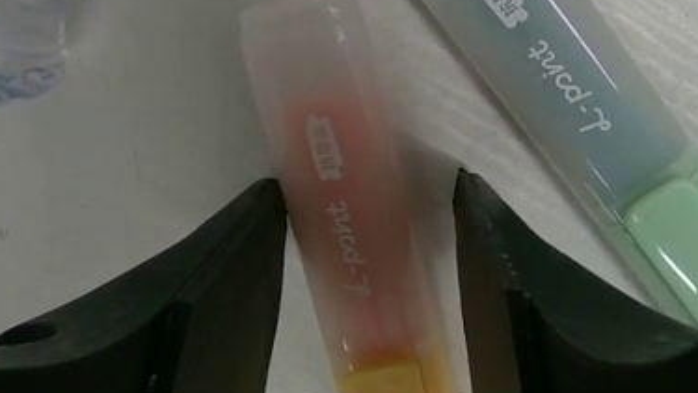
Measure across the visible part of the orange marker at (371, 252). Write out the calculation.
Physical size ≈ 2.2 cm
Edges: (305, 270), (415, 241)
Size in the image = √((415 − 305)² + (270 − 241)²) = 114 px
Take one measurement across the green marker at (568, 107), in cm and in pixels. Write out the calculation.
Physical size ≈ 2.3 cm
Edges: (529, 137), (632, 59)
Size in the image = √((632 − 529)² + (137 − 59)²) = 129 px
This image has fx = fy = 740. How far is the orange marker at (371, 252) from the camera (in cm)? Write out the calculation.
Depth = focal length × physical size / size in the image = 740 × 2.2 / 114 = 14.3 cm
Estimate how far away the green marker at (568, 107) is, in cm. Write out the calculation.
Depth = focal length × physical size / size in the image = 740 × 2.3 / 129 = 13.2 cm
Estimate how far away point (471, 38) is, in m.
0.130
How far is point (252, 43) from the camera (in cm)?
12.8
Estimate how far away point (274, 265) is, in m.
0.127
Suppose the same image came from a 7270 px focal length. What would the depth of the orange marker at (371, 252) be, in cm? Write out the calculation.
Depth = focal length × physical size / size in the image = 7270 × 2.2 / 114 = 140.3 cm
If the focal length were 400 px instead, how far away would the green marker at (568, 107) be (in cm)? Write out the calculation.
Depth = focal length × physical size / size in the image = 400 × 2.3 / 129 = 7.1 cm
